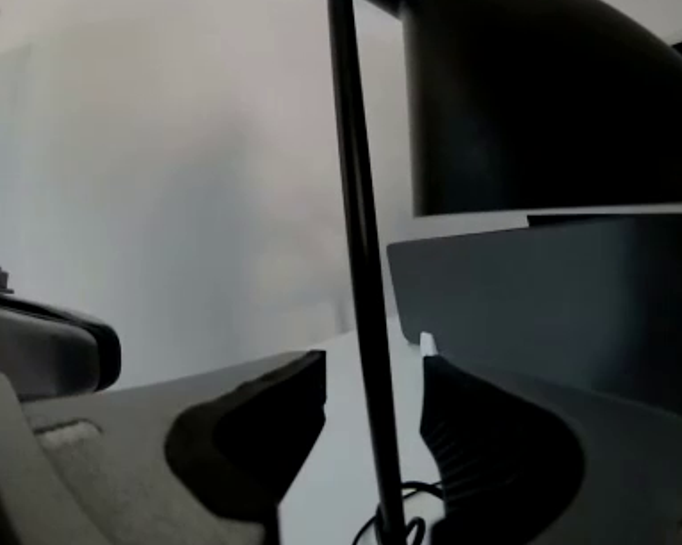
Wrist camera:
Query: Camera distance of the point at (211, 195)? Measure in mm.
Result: 1312
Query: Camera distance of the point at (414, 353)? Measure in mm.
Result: 613
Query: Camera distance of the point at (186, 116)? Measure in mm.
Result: 1242
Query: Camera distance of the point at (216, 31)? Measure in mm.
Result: 1259
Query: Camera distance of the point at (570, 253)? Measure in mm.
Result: 250
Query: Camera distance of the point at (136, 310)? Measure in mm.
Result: 1187
